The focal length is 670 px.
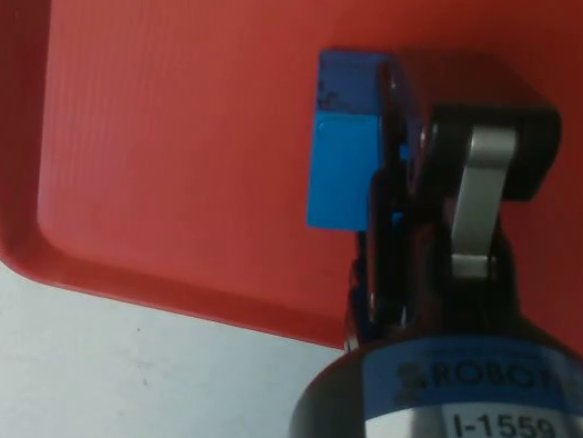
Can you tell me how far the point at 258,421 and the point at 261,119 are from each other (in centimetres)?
21.8

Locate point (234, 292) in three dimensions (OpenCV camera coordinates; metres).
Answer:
(-0.029, 0.038, 0.347)

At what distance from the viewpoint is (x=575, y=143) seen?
0.288 metres

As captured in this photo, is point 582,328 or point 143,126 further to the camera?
point 582,328

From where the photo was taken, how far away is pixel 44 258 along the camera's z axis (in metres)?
0.331

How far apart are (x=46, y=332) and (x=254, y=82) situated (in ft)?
0.649

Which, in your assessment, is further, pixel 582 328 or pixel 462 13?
pixel 582 328

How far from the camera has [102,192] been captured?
0.313 metres

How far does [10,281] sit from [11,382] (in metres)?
0.086

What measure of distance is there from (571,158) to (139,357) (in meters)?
0.252

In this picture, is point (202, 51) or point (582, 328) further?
point (582, 328)

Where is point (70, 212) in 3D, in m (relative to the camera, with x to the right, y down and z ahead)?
(-0.104, -0.003, 0.321)

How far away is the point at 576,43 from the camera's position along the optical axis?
261 mm

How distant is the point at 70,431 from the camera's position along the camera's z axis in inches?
17.11

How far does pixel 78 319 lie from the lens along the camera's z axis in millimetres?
370

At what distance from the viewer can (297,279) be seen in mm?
342

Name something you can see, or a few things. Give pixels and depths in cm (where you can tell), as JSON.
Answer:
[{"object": "block", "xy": [344, 166]}, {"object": "tray", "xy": [166, 87], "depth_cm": 27.9}]

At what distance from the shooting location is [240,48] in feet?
0.877
